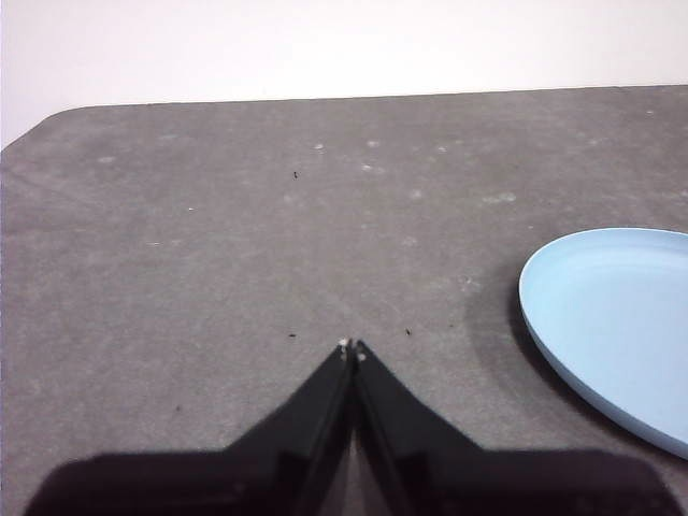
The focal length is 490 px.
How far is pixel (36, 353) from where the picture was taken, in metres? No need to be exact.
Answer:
0.29 metres.
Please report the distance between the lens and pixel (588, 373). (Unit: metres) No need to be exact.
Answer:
0.27 metres.
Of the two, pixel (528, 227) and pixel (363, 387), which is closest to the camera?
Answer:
Pixel (363, 387).
